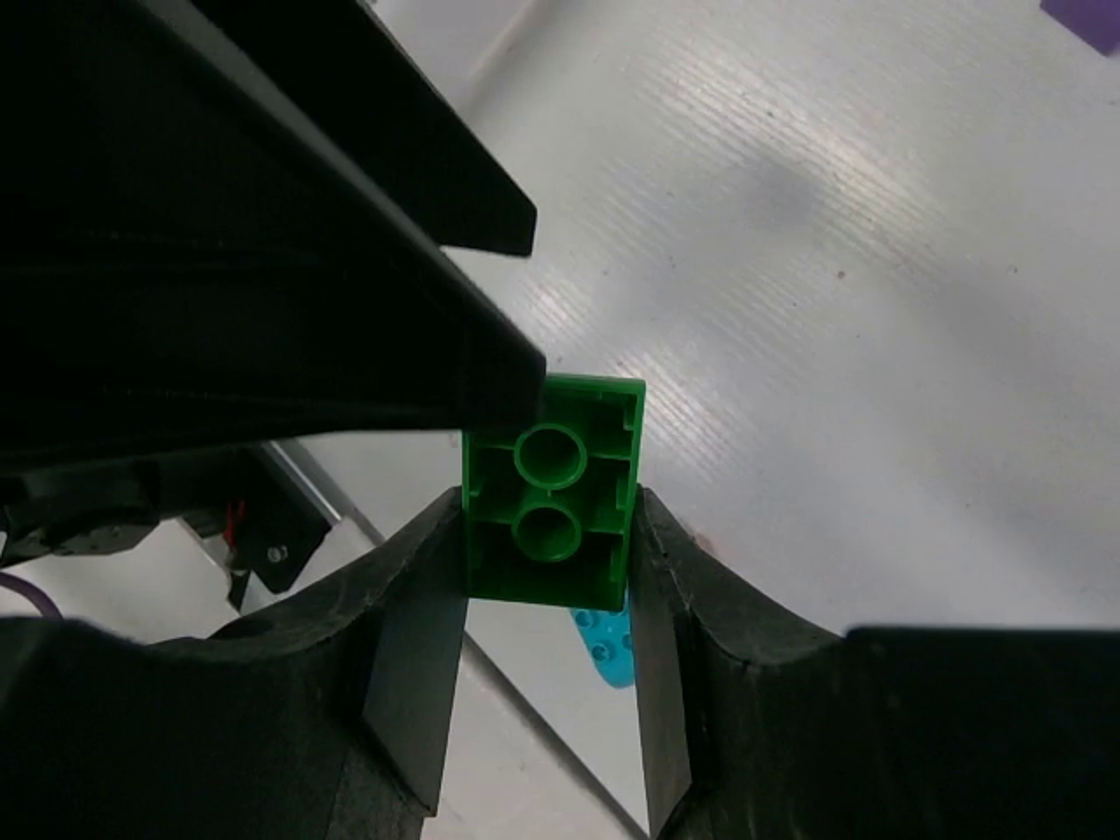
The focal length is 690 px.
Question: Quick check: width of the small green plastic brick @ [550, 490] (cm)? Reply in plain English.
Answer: Edge to edge, the small green plastic brick @ [550, 490] spans 3.2 cm.

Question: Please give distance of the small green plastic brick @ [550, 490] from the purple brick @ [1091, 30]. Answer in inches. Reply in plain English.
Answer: The real-world distance between the small green plastic brick @ [550, 490] and the purple brick @ [1091, 30] is approximately 10.7 in.

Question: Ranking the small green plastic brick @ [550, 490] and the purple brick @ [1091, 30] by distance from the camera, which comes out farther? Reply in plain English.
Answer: For the small green plastic brick @ [550, 490] versus the purple brick @ [1091, 30], the deeper object is the purple brick.

